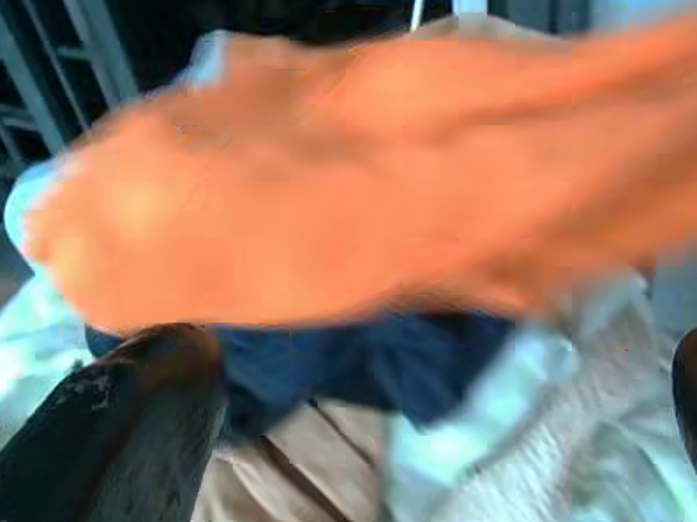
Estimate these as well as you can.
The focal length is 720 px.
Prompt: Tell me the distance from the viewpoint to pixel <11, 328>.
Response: 403 mm

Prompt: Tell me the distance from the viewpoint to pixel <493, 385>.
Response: 243 mm

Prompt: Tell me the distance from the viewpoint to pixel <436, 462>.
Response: 245 mm

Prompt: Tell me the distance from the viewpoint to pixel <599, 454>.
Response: 247 mm

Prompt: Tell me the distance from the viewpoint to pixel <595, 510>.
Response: 248 mm

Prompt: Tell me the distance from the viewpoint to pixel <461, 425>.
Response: 243 mm

